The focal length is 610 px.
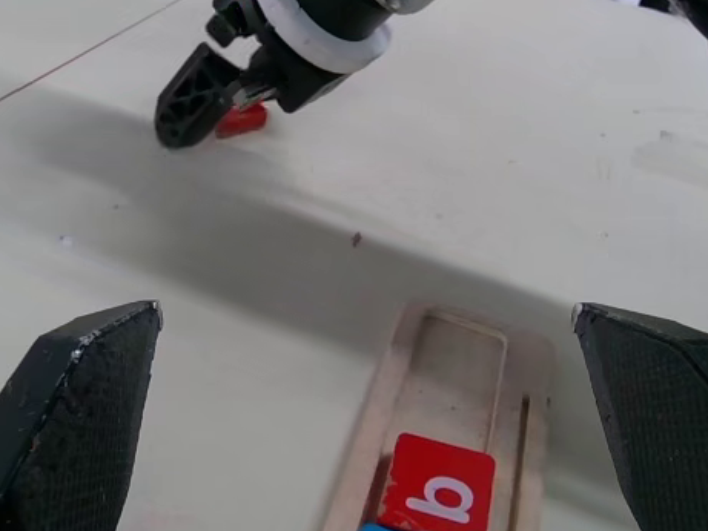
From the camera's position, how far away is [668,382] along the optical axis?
0.078 meters

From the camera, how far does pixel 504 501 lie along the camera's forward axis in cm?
18.5

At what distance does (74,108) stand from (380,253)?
6.74 inches

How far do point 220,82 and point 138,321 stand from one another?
6.97 inches

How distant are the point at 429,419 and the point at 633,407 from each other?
123mm

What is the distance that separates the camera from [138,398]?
8.9 centimetres

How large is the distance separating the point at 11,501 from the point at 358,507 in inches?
5.20

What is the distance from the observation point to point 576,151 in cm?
36.3

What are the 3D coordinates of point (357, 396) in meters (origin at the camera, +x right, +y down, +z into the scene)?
(0.001, 0.045, 0.204)

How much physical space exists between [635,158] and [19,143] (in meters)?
0.336

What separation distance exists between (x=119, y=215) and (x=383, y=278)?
0.112m

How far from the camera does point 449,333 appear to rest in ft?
0.765

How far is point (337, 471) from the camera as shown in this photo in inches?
7.16

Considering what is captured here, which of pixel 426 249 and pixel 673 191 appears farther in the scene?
pixel 673 191

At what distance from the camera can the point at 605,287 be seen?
274 mm

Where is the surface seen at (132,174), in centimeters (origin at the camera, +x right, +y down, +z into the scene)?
(-9.9, -4.1, 26.5)

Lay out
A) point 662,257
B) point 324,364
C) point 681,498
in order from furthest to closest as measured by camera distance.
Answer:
point 662,257 > point 324,364 > point 681,498

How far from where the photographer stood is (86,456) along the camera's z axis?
0.226 feet

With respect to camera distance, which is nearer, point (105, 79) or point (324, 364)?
point (324, 364)

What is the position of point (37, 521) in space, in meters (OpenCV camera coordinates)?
(-0.032, 0.026, 0.058)

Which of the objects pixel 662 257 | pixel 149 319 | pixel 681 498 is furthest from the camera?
pixel 662 257

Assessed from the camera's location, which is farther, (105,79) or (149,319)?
(105,79)

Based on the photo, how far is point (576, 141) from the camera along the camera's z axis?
370 mm
